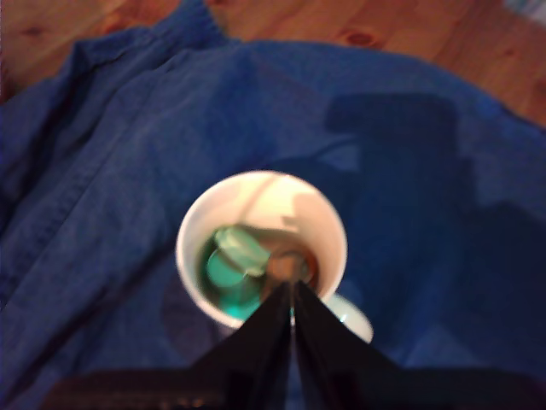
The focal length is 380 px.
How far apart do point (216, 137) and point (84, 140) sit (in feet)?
0.324

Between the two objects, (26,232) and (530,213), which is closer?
(26,232)

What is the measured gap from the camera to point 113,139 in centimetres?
25.8

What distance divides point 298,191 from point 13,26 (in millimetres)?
325

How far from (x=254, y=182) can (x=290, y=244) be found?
4.5 centimetres

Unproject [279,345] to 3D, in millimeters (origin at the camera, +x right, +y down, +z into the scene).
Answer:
(1, 32, 91)

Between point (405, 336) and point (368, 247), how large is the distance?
0.062 meters

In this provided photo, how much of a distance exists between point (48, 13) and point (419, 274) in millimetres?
393

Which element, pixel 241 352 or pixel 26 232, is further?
pixel 26 232

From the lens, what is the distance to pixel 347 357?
0.079 meters

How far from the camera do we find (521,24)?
0.415m

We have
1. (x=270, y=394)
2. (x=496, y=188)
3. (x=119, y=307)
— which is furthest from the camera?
(x=496, y=188)

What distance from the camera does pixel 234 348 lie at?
3.33 inches

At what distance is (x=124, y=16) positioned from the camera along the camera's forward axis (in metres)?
0.363

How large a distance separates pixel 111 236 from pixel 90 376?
0.176 m

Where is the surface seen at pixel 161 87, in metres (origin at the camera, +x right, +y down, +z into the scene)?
(-0.081, -0.086, 0.274)

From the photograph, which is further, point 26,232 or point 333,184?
point 333,184

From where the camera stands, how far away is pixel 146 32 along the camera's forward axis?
1.054 feet

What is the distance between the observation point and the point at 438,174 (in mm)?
291

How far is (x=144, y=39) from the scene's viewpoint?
12.45 inches

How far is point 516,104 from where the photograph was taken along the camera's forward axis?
0.356 meters

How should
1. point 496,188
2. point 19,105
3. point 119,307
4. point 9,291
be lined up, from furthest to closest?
point 496,188 → point 19,105 → point 119,307 → point 9,291

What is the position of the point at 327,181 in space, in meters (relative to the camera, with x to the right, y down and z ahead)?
(0.039, -0.021, 0.291)
